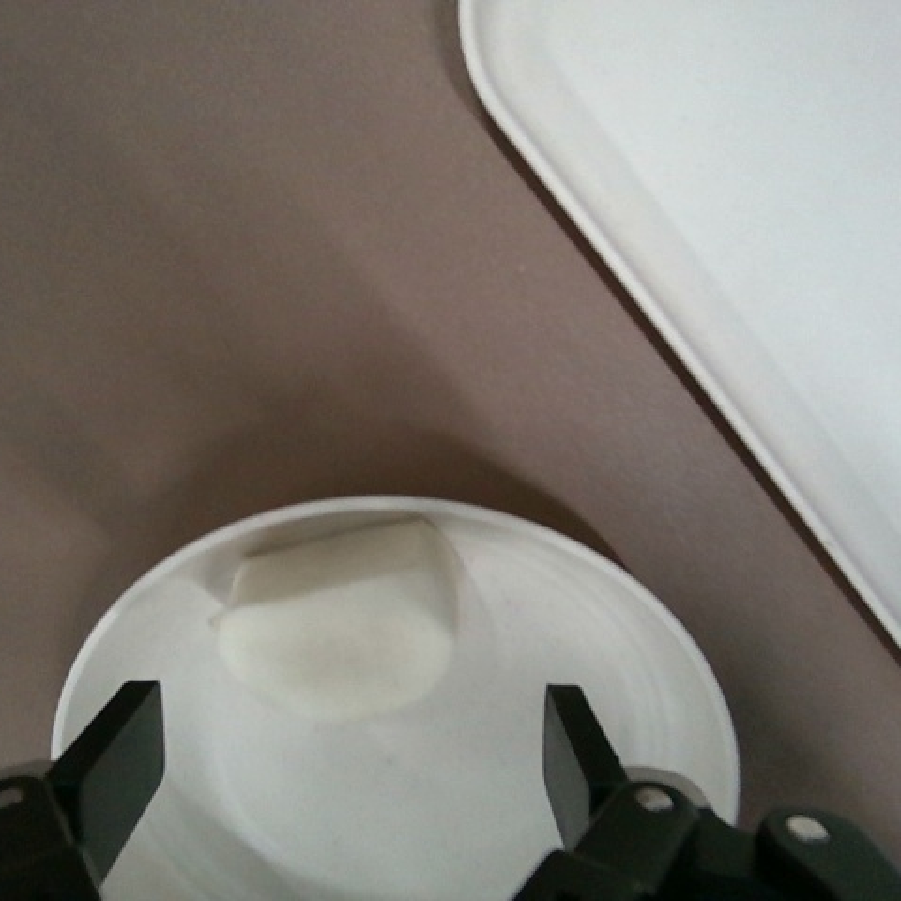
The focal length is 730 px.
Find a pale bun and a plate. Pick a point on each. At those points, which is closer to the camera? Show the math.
Pale bun: at (340, 622), depth ≈ 19.9 cm
Plate: at (413, 808), depth ≈ 23.7 cm
Comparison: 19.9 < 23.7
Answer: pale bun
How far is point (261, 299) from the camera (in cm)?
18.9
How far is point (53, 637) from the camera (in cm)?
22.4
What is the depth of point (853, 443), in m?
0.192
